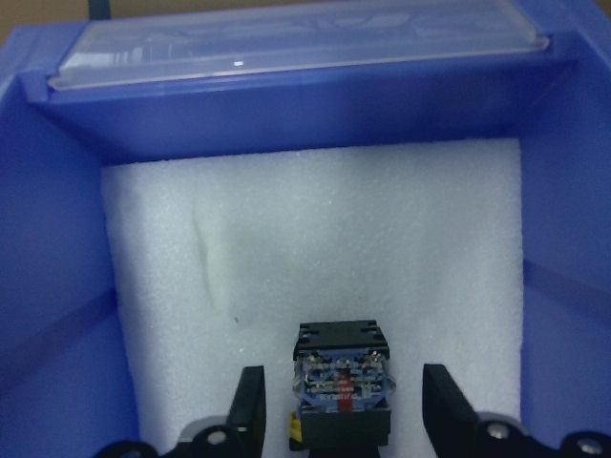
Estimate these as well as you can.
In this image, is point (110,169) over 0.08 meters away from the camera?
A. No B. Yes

B

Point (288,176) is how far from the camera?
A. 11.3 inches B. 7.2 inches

B

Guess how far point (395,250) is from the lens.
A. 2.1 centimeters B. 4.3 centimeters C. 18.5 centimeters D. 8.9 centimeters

C

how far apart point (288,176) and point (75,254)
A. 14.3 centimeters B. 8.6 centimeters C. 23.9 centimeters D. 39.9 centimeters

B

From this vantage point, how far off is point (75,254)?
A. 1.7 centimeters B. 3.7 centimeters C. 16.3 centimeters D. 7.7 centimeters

C

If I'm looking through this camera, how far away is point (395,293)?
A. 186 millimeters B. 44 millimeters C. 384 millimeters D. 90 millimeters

A

